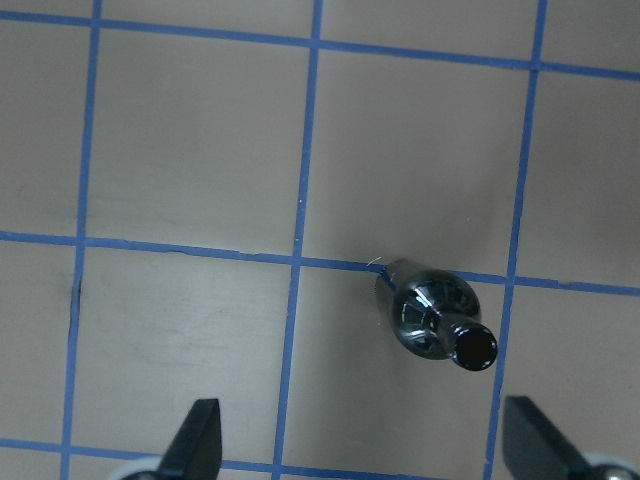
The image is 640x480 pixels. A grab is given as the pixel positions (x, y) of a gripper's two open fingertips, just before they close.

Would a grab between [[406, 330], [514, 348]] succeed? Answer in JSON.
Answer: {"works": true}

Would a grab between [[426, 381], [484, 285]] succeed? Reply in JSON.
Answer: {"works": true}

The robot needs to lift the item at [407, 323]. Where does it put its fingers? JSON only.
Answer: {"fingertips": [[435, 374], [484, 297]]}

